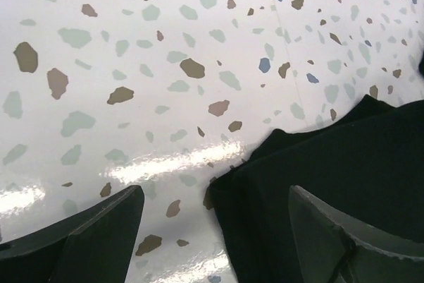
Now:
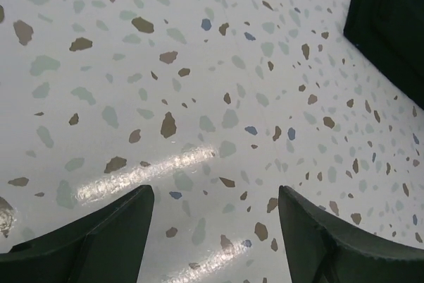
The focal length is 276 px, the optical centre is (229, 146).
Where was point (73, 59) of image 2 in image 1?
[111, 114]
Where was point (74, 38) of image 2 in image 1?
[113, 88]
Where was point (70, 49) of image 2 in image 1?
[108, 101]
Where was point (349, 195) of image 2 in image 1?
hidden
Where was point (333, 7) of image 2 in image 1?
[408, 38]
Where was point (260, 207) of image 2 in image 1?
out of view
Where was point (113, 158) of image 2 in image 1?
[148, 237]
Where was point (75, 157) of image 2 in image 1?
hidden
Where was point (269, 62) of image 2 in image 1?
[332, 110]
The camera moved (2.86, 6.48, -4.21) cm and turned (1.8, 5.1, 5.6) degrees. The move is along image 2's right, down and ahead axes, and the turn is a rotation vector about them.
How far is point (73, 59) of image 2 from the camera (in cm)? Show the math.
In image 1: (111, 114)
Lens distortion: small
Corrected for the turn = (111, 114) rotated by (-1.8, -5.1, -5.6) degrees = (79, 135)
Shift in y = 135 - 59 = 76 px
Pixels from centre = 135 - 146 = -11 px
Depth = (focal length · move down - pixels from centre · move ahead) / shift = (276 · 6.48 - (-11) · (-4.21)) / 76 = (1788.48 - 46.31) / 76 = 1742.17 / 76 = 22.9 cm
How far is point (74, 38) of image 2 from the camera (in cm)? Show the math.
In image 1: (113, 88)
Lens distortion: small
Corrected for the turn = (113, 88) rotated by (-1.8, -5.1, -5.6) degrees = (79, 108)
Shift in y = 108 - 38 = 70 px
Pixels from centre = 108 - 146 = -38 px
Depth = (focal length · move down - pixels from centre · move ahead) / shift = (276 · 6.48 - (-38) · (-4.21)) / 70 = (1788.48 - 159.98) / 70 = 1628.5 / 70 = 23.3 cm
